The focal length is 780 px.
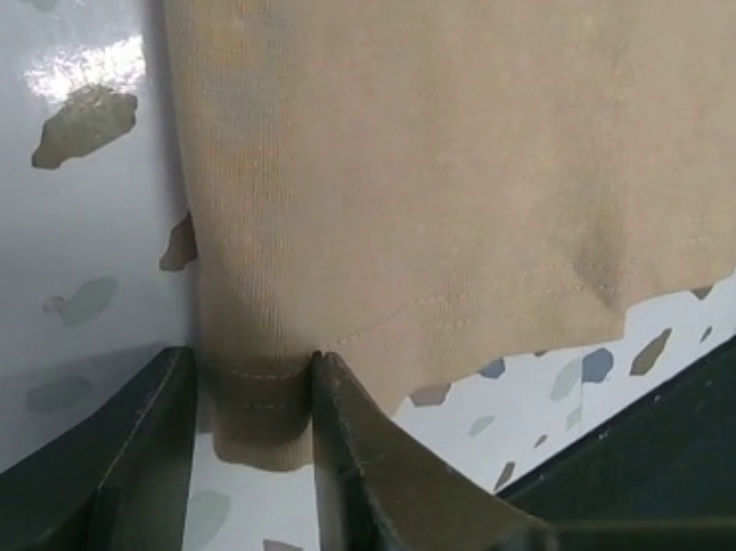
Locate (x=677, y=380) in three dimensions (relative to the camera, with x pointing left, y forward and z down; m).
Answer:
(-0.102, 0.269, 0.035)

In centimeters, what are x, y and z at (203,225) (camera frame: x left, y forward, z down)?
(2.9, 13.5, -0.9)

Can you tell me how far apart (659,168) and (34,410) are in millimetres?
158

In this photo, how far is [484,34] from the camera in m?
0.155

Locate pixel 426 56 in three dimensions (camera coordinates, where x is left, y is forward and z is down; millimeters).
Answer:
(-11, 149, -42)

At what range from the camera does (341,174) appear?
145 millimetres

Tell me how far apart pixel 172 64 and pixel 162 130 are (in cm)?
1.2

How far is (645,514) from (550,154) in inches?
6.50

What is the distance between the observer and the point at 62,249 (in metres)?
0.127

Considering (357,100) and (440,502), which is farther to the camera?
(357,100)

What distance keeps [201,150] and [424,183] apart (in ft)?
0.165

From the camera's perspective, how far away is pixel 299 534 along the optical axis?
0.621ft

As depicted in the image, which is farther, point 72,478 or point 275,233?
point 275,233

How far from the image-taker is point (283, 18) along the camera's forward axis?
0.418 ft

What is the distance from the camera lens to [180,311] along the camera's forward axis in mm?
145

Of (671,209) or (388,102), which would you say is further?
(671,209)

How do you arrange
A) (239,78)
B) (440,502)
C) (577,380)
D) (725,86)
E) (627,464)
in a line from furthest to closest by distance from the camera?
(627,464)
(577,380)
(725,86)
(239,78)
(440,502)

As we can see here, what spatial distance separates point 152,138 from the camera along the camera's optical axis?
0.421 feet

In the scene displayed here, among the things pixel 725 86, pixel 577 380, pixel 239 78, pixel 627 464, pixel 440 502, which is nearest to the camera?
pixel 440 502

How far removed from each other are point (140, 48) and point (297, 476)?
0.343 ft

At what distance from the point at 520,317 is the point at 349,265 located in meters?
0.057

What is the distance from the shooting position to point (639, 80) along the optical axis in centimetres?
18.7

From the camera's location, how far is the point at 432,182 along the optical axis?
0.161 m
